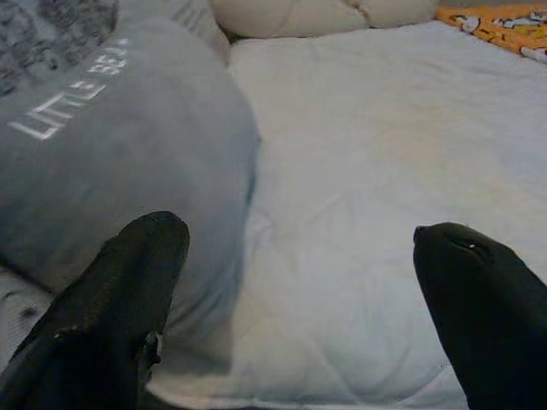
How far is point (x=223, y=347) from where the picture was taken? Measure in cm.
31.7 centimetres.
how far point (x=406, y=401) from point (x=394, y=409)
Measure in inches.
0.5 inches.
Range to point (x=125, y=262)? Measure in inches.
2.8 inches.
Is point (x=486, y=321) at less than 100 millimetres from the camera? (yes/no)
Yes.
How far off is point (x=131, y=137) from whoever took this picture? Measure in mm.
265 millimetres.
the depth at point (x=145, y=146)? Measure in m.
0.269 metres.
